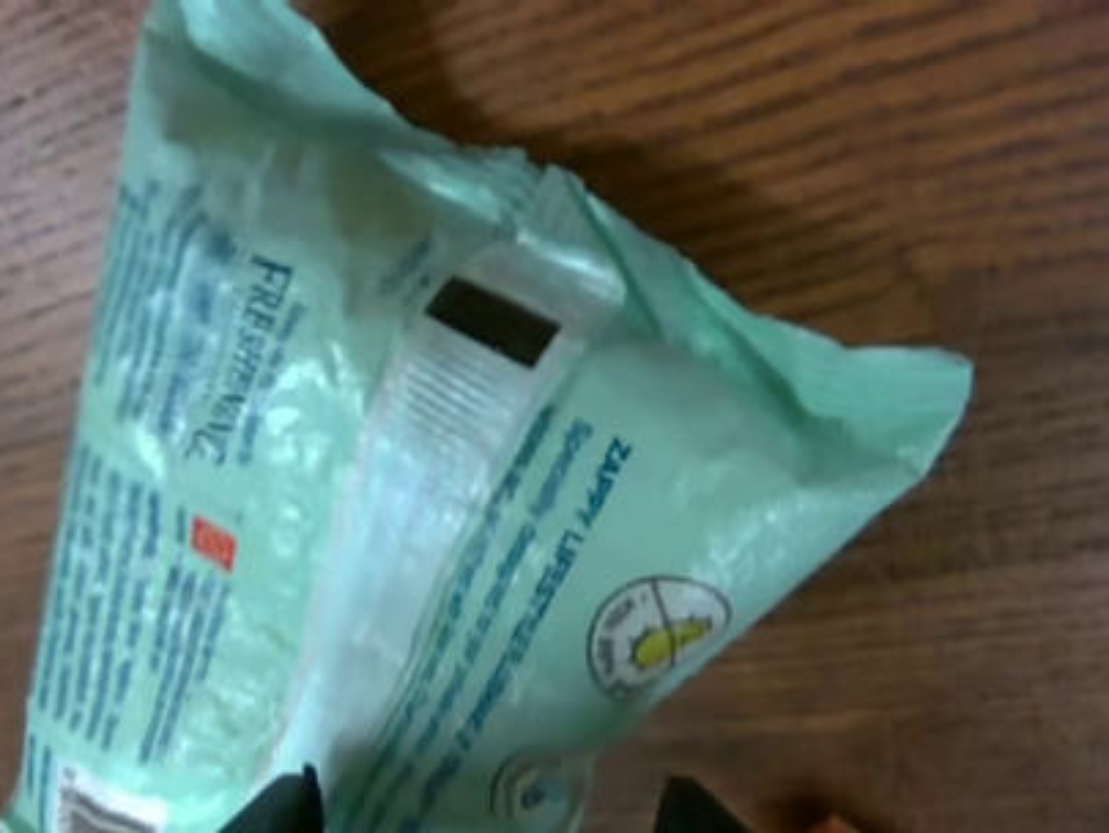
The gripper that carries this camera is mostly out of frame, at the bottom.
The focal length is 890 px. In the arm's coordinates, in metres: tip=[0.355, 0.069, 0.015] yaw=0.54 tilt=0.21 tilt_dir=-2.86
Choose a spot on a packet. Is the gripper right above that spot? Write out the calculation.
Packet: at (469, 467)
Spot straight below the gripper: (485, 817)
Error right in the picture ≈ 0.000 m
Error up in the picture ≈ 0.042 m
Picture right, in the arm's axes = (cos(yaw), sin(yaw)) = (cos(0.54), sin(0.54)) = (0.858, 0.514)
Picture up, in the arm's axes = (-sin(yaw), cos(yaw)) = (-0.514, 0.858)
Move = error right * picture right + error up * picture up = 0.000 * (0.858, 0.514) + 0.042 * (-0.514, 0.858) = (-0.022, 0.036) m
Target = tip + move = (0.355, 0.069) + (-0.022, 0.036) = (0.333, 0.105) m
Length of the move = sqrt((-0.022)^2 + 0.036^2) = 0.042 m
Lined up (within 0.02 m)? 0.042 >= 0.02, so no
